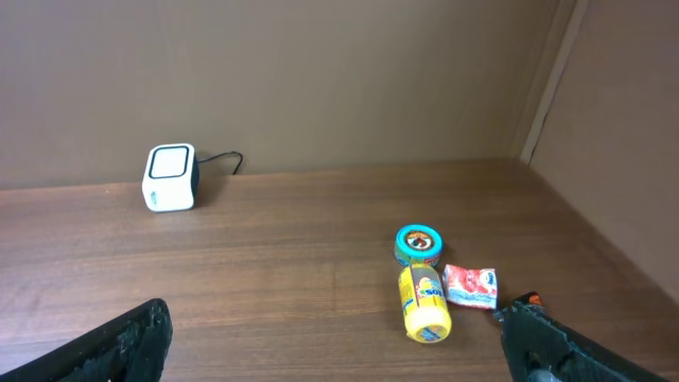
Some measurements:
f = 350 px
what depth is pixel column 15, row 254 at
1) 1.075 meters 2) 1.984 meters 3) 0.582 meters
3
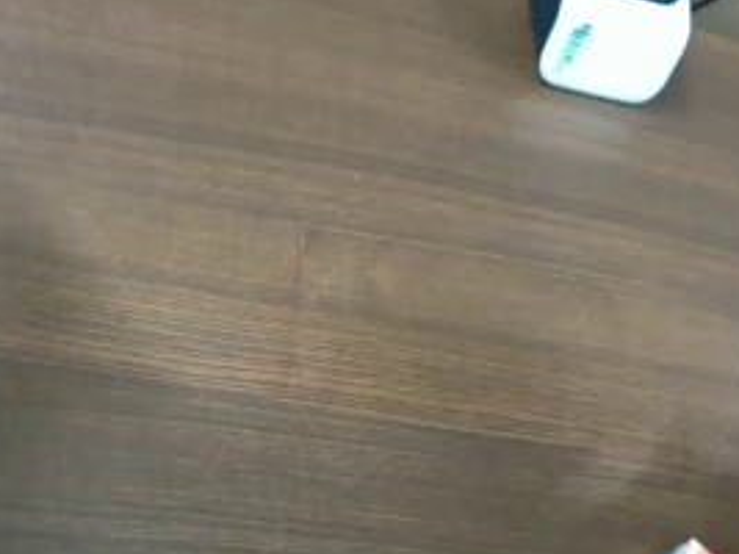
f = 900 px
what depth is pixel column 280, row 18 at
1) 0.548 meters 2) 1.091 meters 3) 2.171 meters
1
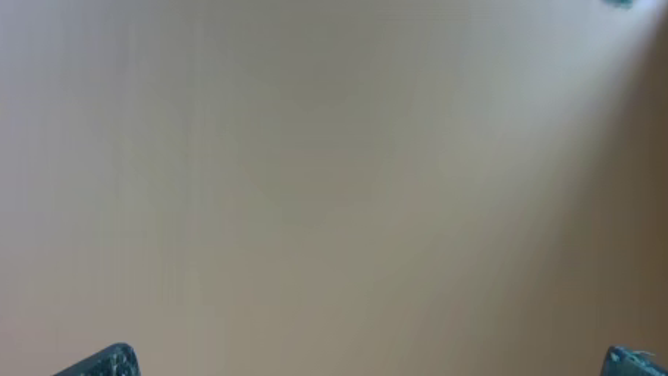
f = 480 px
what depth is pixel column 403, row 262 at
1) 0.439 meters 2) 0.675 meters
2
